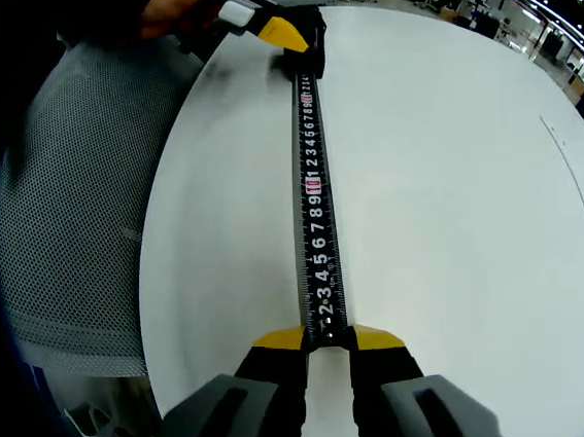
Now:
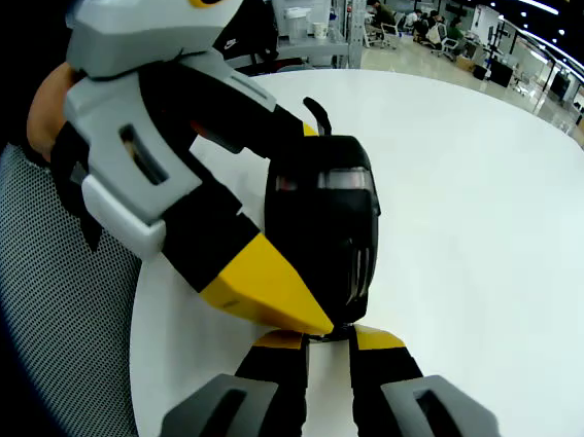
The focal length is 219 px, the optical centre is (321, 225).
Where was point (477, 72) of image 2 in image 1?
[461, 22]
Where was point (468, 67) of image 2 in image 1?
[452, 18]
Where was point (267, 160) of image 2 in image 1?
[270, 44]
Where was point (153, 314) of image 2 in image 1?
[197, 107]
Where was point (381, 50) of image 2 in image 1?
[362, 4]
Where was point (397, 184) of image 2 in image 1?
[347, 44]
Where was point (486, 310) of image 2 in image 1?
[412, 85]
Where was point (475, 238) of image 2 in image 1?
[400, 62]
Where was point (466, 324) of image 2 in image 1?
[396, 86]
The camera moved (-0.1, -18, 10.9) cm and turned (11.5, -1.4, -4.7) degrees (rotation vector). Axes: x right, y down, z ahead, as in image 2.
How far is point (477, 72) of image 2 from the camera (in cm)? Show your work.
In image 1: (461, 22)
Lens distortion: too large to triangulate
Estimated depth ≈ 257.2 cm
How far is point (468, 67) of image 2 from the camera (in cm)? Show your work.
In image 1: (452, 18)
Lens distortion: too large to triangulate
Estimated depth ≈ 268.5 cm
